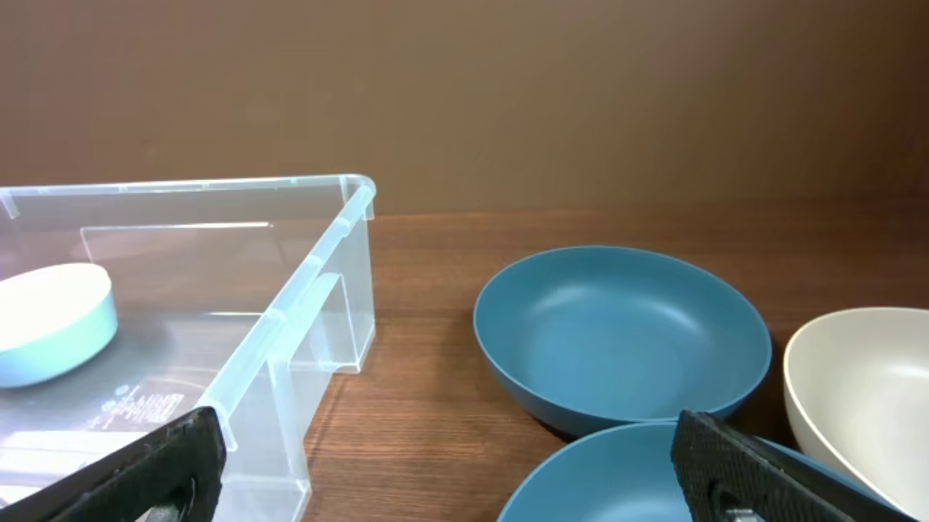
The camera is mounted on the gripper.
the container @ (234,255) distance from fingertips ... 14.9 inches
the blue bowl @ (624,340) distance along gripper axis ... 9.8 inches
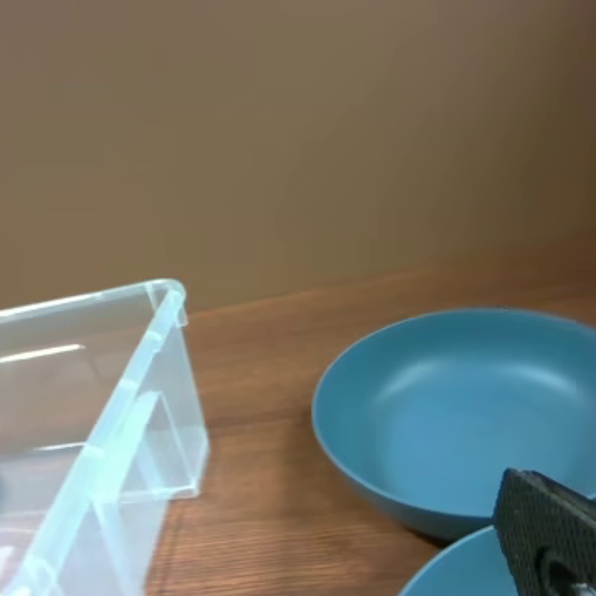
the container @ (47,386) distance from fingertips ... 15.2 inches
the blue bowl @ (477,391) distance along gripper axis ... 10.4 inches
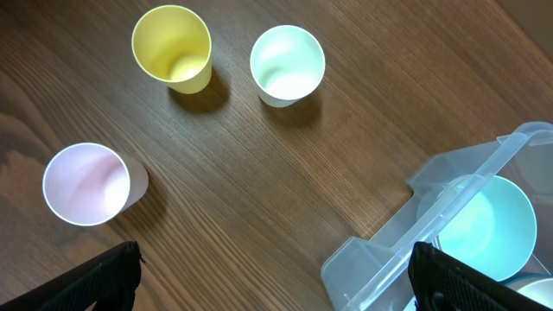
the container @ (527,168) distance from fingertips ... 13.1 inches
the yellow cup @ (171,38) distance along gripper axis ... 10.8 inches
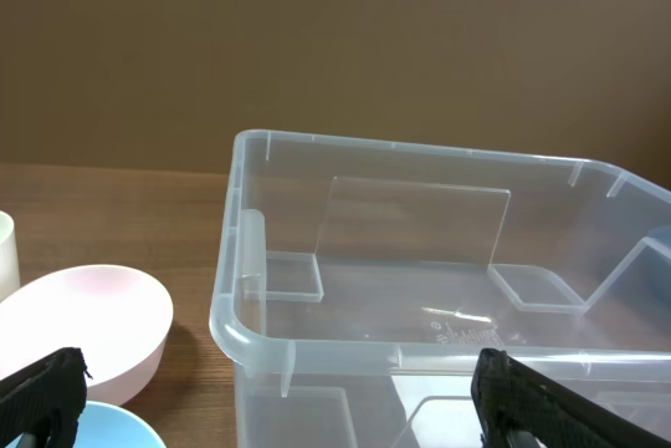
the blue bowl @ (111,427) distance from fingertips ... 6.6 inches
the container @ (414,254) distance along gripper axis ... 12.5 inches
